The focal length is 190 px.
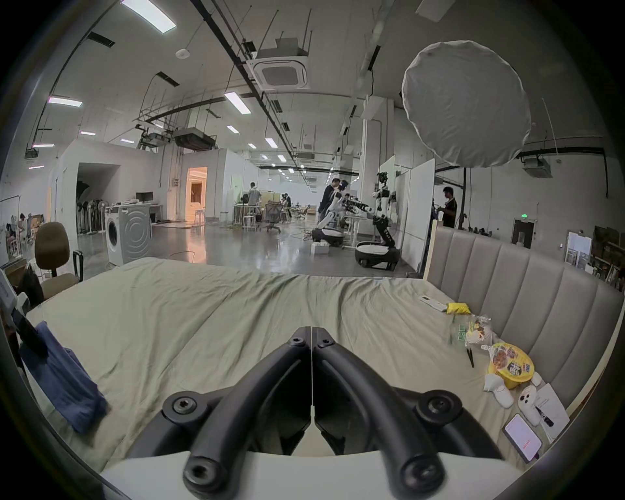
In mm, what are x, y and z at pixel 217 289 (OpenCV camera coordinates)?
(-416, 172, 731)

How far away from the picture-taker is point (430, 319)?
0.607 m

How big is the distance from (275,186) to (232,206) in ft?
6.276

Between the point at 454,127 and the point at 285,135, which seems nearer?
the point at 454,127

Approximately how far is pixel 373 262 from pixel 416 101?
2.278 metres

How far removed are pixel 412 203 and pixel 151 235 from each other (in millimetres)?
4311

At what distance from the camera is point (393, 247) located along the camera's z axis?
277.9 cm

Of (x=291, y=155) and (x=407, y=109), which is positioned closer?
(x=407, y=109)

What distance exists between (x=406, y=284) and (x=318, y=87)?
6.663m

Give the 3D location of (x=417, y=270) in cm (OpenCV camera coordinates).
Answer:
(158.3, 30.3, 250.6)

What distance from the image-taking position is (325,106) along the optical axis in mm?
5546

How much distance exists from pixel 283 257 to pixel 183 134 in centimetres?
602.7

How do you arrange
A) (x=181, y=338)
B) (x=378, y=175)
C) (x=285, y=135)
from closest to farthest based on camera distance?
(x=181, y=338) < (x=378, y=175) < (x=285, y=135)

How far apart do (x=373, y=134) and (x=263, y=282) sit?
20.996 feet

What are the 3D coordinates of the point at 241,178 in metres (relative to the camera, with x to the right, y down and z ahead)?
(-3.060, -3.071, 7.121)

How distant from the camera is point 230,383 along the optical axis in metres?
0.312

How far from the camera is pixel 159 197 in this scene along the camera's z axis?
5534 millimetres

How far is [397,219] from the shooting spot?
349.9 cm

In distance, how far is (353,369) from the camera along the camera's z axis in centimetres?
6.6

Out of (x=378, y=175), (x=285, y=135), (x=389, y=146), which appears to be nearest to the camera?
(x=378, y=175)

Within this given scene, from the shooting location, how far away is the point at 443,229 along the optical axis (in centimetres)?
89.0

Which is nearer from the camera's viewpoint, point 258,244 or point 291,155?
point 258,244

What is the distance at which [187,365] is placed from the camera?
0.323 meters
